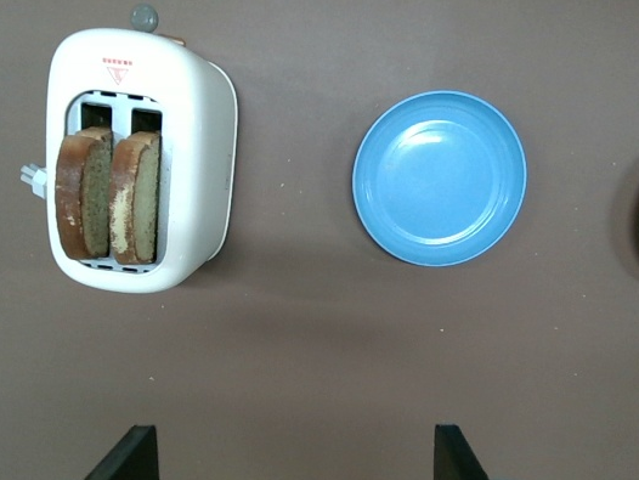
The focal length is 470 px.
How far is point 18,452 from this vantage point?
24.84 inches

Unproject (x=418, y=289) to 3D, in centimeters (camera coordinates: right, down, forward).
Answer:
(12.3, 6.2, 58.3)

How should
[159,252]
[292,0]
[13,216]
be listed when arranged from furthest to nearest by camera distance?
1. [13,216]
2. [292,0]
3. [159,252]

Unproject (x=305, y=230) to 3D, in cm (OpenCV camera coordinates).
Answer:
(-1.7, -1.1, 57.0)

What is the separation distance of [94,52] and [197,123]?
9.4 centimetres

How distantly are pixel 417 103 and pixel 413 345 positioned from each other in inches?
11.64

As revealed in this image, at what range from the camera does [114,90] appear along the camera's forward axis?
1.270 ft

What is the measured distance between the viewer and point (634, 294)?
58.3 centimetres

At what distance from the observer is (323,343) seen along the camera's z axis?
0.60 metres

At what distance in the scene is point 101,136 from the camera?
14.96 inches

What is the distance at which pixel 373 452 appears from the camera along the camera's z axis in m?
0.63

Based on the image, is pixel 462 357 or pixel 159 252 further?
pixel 462 357

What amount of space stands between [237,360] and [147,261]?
0.25m

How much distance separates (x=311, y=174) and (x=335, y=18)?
0.17 m

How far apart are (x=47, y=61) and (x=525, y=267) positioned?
1.998 ft

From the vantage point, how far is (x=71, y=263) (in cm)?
41.2

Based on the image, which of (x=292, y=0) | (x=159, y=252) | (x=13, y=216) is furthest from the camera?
(x=13, y=216)

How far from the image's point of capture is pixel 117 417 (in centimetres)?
61.9

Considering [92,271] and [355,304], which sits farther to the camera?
[355,304]

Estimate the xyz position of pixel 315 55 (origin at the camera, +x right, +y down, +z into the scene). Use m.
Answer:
(-0.005, -0.206, 0.533)

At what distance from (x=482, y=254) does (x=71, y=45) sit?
476mm

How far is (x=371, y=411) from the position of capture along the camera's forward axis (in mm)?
615

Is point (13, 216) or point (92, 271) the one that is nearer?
point (92, 271)
